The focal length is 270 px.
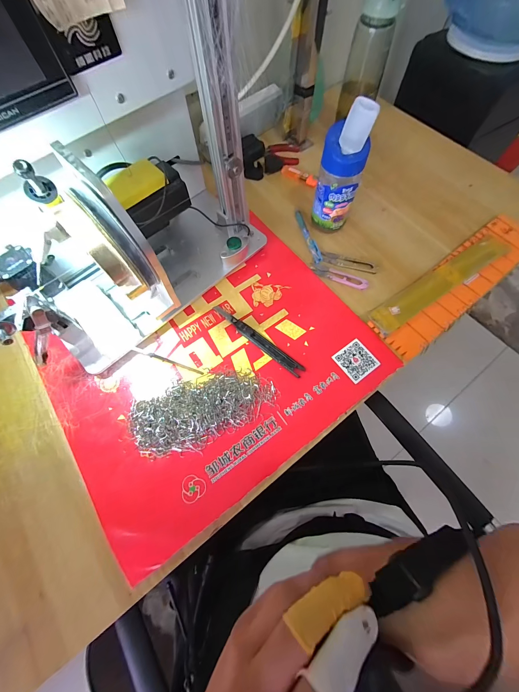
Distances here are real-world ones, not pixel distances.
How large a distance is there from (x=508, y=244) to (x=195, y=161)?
1.789ft

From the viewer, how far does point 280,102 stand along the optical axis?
0.577 metres

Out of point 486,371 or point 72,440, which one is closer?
point 72,440

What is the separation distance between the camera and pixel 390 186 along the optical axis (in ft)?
1.732

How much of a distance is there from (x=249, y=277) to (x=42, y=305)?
27.9 centimetres

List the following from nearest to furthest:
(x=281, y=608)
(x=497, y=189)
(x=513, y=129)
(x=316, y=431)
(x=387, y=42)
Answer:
(x=281, y=608) < (x=316, y=431) < (x=387, y=42) < (x=497, y=189) < (x=513, y=129)

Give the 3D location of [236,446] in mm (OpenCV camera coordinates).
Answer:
(-30, 132, 351)

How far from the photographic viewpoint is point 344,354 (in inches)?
15.47

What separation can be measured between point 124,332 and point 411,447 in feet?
1.637

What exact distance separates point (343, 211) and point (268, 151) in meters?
0.261

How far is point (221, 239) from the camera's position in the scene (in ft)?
1.530

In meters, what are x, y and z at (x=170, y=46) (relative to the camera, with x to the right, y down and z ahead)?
(-0.100, -0.335, 0.294)

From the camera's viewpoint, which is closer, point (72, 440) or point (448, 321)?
point (72, 440)

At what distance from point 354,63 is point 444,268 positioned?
41.0 cm

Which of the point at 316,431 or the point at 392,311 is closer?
the point at 316,431

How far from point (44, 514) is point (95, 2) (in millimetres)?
538

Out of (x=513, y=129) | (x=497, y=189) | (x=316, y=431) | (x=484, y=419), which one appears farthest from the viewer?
(x=484, y=419)

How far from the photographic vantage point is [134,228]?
26.3 centimetres

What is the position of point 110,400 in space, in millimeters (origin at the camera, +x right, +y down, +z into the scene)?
(-209, 76, 376)

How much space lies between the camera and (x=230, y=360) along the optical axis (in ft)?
1.302

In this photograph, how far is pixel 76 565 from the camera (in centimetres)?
31.6

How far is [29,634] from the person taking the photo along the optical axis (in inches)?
11.48

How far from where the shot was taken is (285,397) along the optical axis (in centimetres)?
37.3
